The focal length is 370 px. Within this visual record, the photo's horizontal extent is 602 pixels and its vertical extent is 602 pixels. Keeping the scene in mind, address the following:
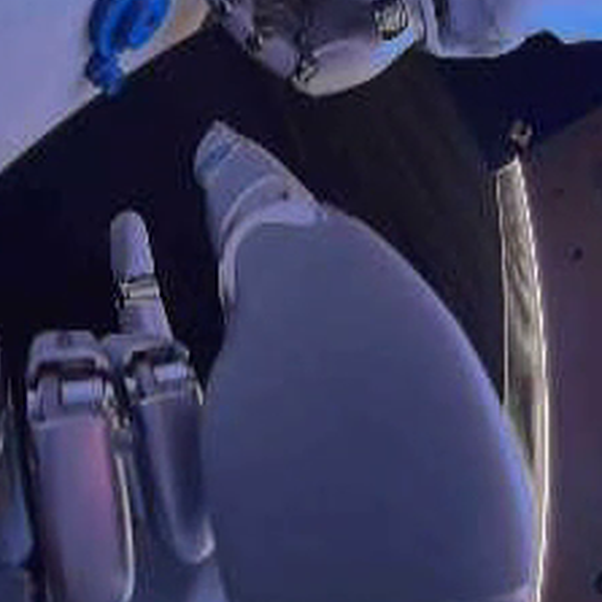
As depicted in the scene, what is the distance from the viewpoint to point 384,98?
1.537m

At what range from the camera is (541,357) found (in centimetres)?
157.4

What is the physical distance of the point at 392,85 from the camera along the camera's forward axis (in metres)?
1.630

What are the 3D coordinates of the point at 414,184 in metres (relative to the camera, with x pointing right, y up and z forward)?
(0.494, 0.392, 1.512)

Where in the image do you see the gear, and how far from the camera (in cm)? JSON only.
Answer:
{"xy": [130, 9], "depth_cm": 16.1}

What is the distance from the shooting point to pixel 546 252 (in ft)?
6.008

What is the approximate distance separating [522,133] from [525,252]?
0.836 meters

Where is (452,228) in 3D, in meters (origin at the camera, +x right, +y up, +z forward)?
(0.725, 0.272, 1.667)

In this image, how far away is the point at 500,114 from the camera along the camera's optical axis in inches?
89.40

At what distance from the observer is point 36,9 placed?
0.109 meters

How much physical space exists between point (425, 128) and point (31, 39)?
1903mm

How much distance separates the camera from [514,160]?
7.783 ft

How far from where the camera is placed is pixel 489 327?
1699 millimetres

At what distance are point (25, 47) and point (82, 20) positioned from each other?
0.039m
